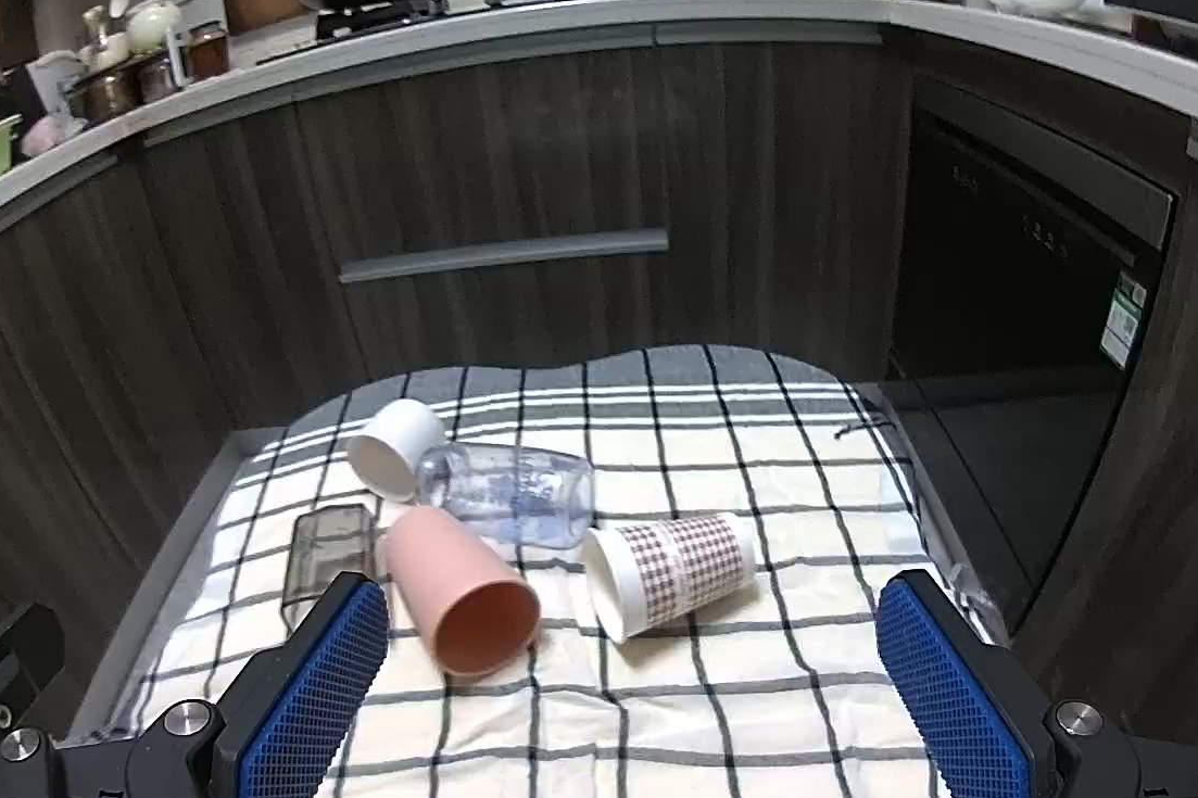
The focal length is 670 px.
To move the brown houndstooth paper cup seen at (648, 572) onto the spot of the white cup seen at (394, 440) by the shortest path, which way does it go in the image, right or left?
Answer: Left.
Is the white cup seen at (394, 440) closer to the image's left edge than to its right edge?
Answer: Yes.
